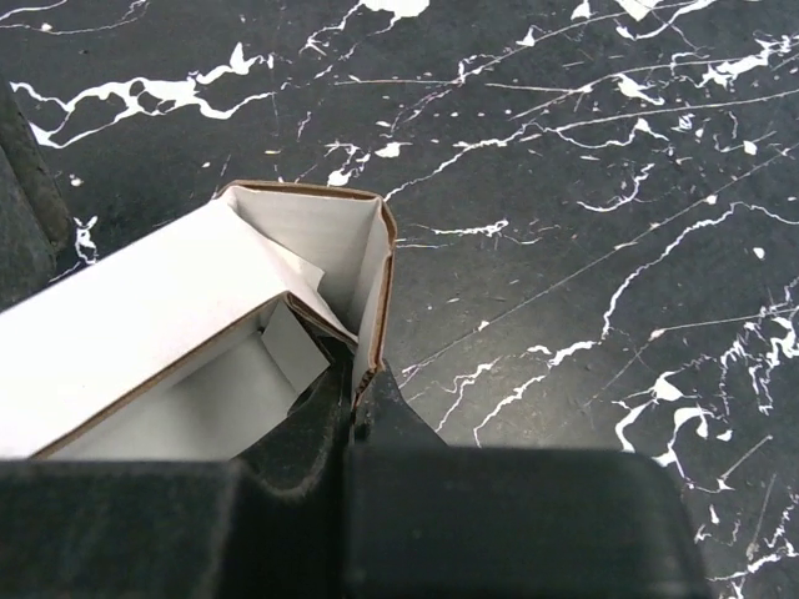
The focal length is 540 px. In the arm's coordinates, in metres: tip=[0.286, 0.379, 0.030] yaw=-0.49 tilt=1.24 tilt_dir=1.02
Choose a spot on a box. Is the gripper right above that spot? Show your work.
Box: at (150, 365)
Going straight down, the gripper lands at: (353, 380)
Offset right in the picture ≈ -0.038 m
Offset up in the picture ≈ -0.017 m, after correcting for the viewing angle (in raw pixels, the point is above the landing spot)
Picture right, in the arm's axes = (cos(yaw), sin(yaw)) = (cos(-0.49), sin(-0.49)) = (0.882, -0.471)
Picture up, in the arm's axes = (-sin(yaw), cos(yaw)) = (0.471, 0.882)
Move = offset right · picture right + offset up · picture up = -0.038 · (0.882, -0.471) + (-0.017) · (0.471, 0.882) = (-0.042, 0.003) m
Goal = tip + move = (0.286, 0.379) + (-0.042, 0.003) = (0.244, 0.382) m
Distance to move = √((-0.042)² + 0.003²) = 0.042 m
Lined up (within 0.02 m)? 0.042 ≥ 0.02, so no
